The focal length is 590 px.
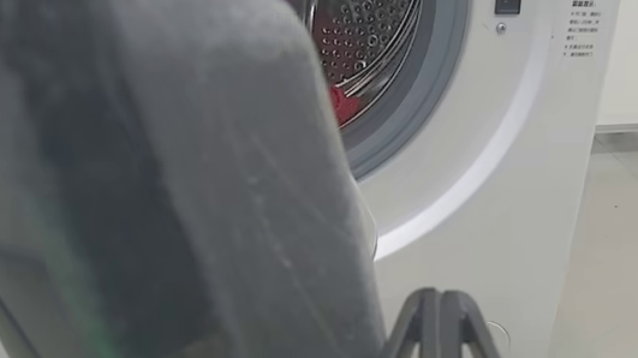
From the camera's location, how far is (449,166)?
1.644ft

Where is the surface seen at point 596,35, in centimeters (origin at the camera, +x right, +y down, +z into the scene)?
(21.7, -11.3, 43.7)

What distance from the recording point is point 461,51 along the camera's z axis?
1.491 ft

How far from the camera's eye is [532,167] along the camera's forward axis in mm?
493

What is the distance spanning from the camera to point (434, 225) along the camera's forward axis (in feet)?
1.67

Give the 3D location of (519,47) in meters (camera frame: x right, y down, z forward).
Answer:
(0.159, -0.105, 0.454)

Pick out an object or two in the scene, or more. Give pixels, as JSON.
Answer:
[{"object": "door", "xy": [117, 204]}]

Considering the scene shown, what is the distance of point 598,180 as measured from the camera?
1.08 m

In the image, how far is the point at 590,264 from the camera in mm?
856

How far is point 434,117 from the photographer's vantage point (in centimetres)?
48.1

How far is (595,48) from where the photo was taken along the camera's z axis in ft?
1.45
